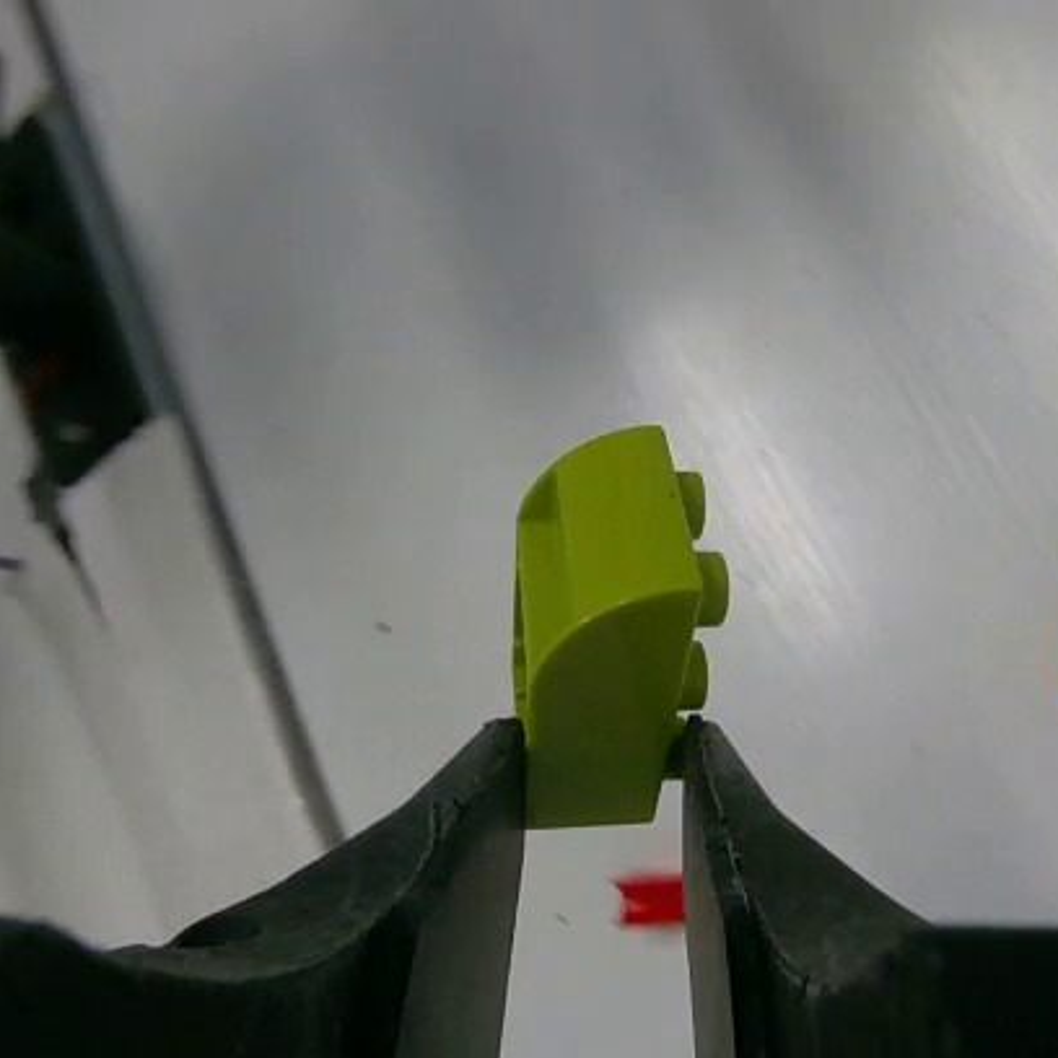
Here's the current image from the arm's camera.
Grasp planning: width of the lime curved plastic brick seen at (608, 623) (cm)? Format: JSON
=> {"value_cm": 2.3}
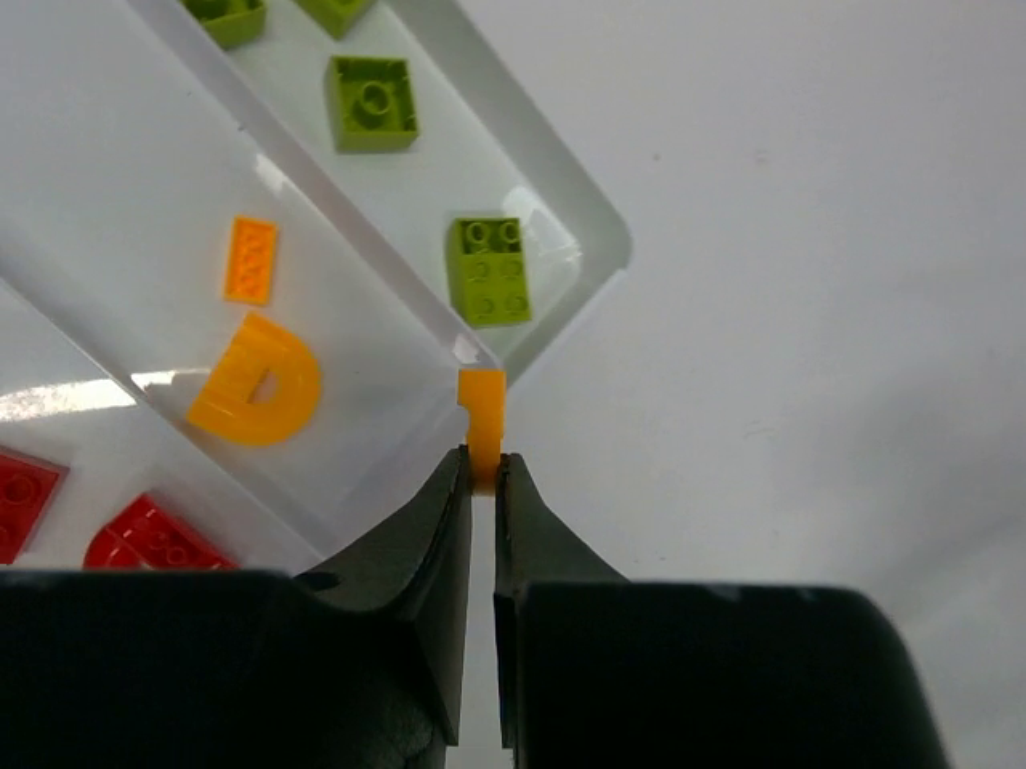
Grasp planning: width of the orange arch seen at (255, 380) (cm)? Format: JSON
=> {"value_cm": 4.1}
